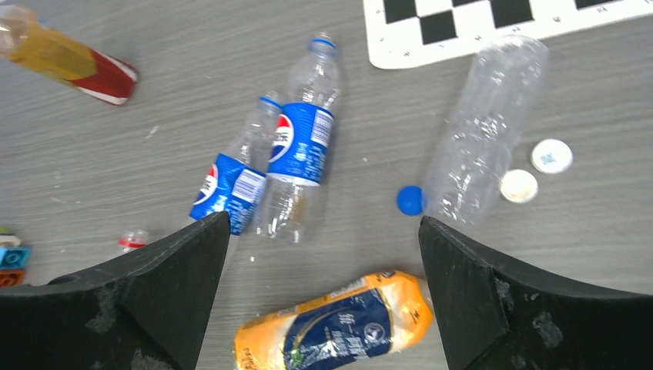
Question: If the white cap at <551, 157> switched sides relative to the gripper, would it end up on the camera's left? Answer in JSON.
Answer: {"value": "yes"}

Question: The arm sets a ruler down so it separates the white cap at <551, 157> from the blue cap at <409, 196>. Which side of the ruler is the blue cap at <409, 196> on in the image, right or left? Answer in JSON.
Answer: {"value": "left"}

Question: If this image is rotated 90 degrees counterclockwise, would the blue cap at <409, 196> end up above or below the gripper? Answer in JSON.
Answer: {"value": "above"}

